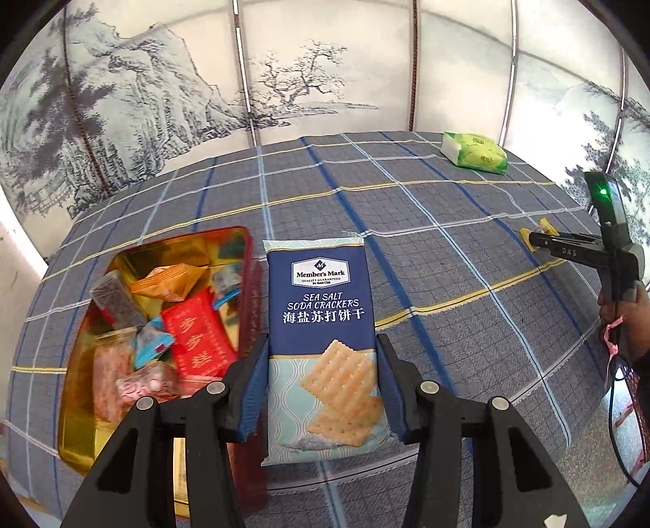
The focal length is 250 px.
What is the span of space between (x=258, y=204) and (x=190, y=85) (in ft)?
1.572

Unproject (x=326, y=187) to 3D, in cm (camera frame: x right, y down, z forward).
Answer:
(0.4, -13.5, 36.2)

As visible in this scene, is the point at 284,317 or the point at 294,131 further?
the point at 294,131

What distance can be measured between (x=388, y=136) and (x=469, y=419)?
0.638 metres

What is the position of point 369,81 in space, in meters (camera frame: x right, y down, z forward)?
(0.133, -0.563, 0.554)

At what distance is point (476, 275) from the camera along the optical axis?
0.235m

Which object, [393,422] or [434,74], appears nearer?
[393,422]

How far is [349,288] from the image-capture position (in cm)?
12.0

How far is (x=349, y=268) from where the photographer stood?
0.409ft

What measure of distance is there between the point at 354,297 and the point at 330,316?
0.015 meters

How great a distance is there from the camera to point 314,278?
0.398 feet

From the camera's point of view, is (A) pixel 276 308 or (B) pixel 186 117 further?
(B) pixel 186 117

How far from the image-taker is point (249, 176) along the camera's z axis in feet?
1.357

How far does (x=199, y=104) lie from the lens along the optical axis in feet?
1.615

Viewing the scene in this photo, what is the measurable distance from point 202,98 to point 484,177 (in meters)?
0.706

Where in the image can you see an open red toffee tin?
(77, 427)

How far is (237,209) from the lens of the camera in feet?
1.108

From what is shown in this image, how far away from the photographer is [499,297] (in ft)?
0.700
